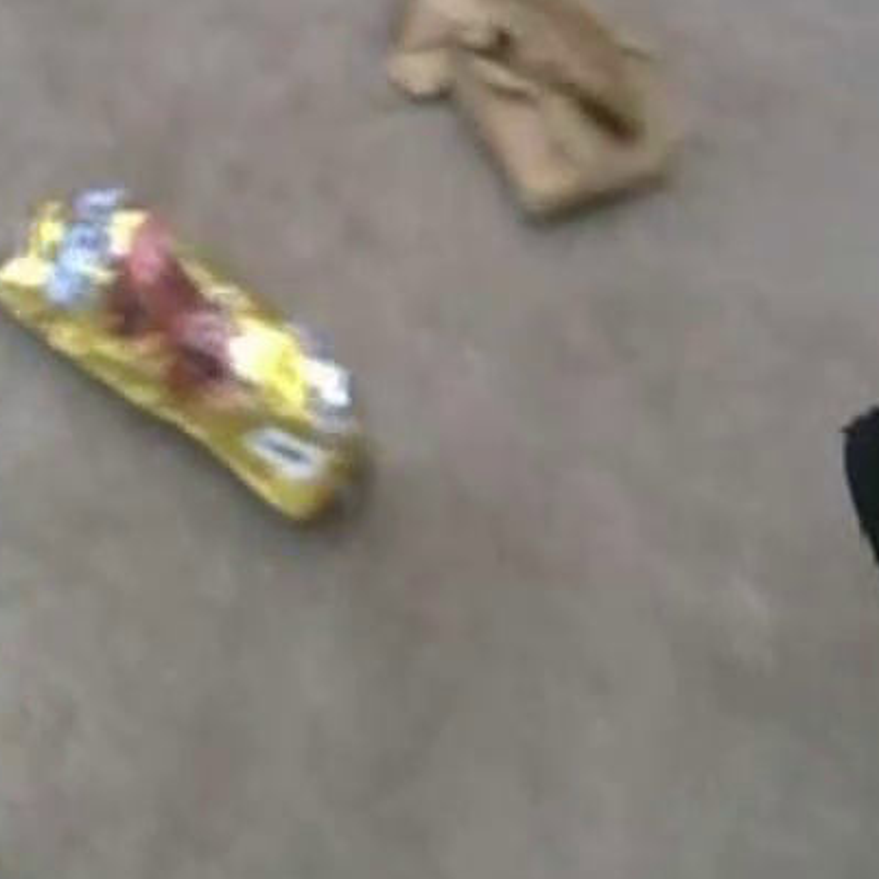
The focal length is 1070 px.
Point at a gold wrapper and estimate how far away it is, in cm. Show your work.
Pixel: (184, 344)
Edges: (29, 227), (358, 473)
Size in pixels = √((358 - 29)² + (473 - 227)²) = 411 px
Actual size ≈ 18.7 cm
Distance = focal length · actual size / size in pixels = 1070 · 18.7 / 411 = 48.7 cm
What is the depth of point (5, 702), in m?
0.42
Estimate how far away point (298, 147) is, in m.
0.54
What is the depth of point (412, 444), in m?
0.46
